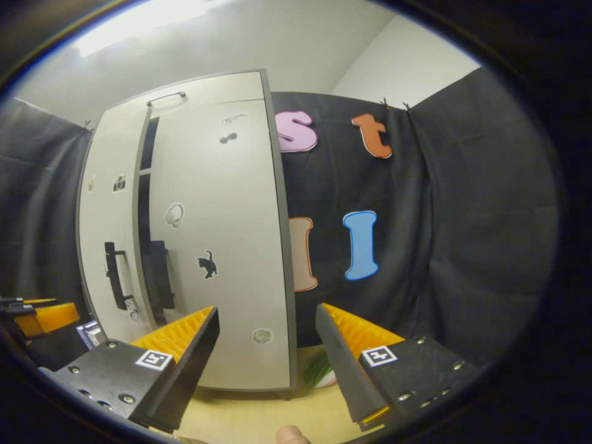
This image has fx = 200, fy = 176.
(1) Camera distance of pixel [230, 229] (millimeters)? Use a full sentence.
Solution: The distance from the camera to pixel [230, 229] is 336 millimeters.
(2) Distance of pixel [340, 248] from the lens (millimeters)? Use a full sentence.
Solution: Pixel [340, 248] has a depth from the camera of 732 millimeters.
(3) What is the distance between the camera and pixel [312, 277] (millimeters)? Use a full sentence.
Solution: Measured from the camera, pixel [312, 277] is 708 millimeters away.
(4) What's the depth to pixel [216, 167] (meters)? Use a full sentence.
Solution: From the lens, pixel [216, 167] is about 0.343 meters away.
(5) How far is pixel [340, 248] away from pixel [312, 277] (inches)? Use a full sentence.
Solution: Going straight from pixel [340, 248] to pixel [312, 277] covers 6.4 inches.
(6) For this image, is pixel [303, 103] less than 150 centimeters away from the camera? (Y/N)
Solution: Y
